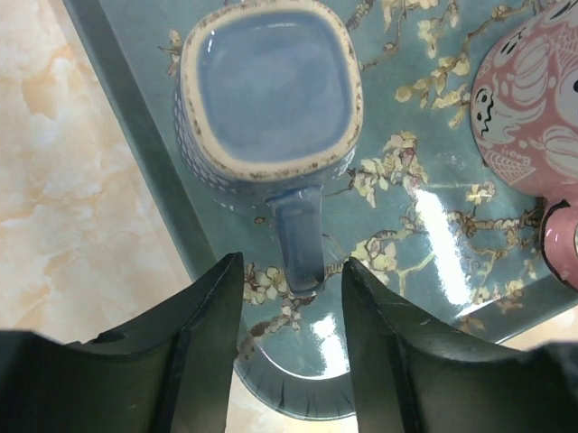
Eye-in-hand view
Input: Which side edge of the image does the pink ghost mug at <568, 92> fail to be nearer to than the light blue mug at <267, 98>, left or right?
Output: left
Input: A gripper sweeps horizontally across the image from the right edge to the left edge. Which does it pass first, the pink ghost mug at <568, 92> or the light blue mug at <267, 98>?
Output: the pink ghost mug
